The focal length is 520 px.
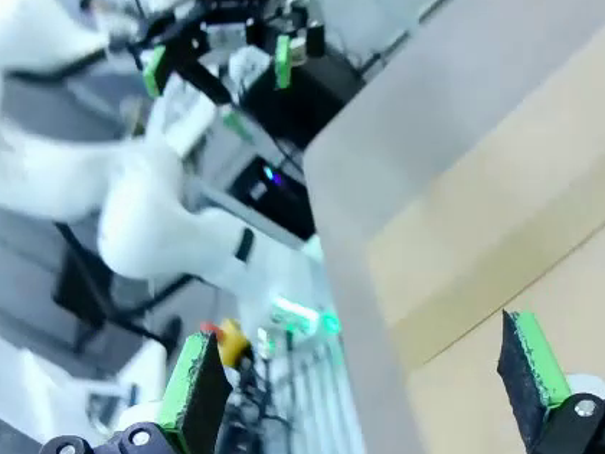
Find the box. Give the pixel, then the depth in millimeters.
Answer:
[599, 216], 291 millimeters

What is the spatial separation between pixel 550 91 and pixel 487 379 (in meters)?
0.227

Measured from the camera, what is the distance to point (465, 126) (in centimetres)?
59.9

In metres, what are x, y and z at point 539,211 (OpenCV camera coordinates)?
(0.161, -0.010, 0.333)

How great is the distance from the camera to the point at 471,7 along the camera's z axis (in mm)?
717

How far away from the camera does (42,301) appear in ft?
9.742

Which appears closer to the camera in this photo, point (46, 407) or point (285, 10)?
point (285, 10)

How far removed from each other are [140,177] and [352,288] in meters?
0.319

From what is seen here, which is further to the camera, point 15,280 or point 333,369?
point 15,280

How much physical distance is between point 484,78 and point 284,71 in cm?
36.6

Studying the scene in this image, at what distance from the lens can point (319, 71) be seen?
185.2 cm

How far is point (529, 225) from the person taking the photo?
334mm

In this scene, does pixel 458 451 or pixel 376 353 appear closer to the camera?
pixel 458 451

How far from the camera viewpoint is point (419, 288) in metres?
0.390

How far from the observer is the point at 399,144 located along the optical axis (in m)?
0.688

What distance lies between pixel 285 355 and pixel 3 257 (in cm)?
279.9

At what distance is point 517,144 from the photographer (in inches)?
14.78

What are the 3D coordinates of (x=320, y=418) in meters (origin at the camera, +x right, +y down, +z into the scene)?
(0.025, 0.292, 0.764)
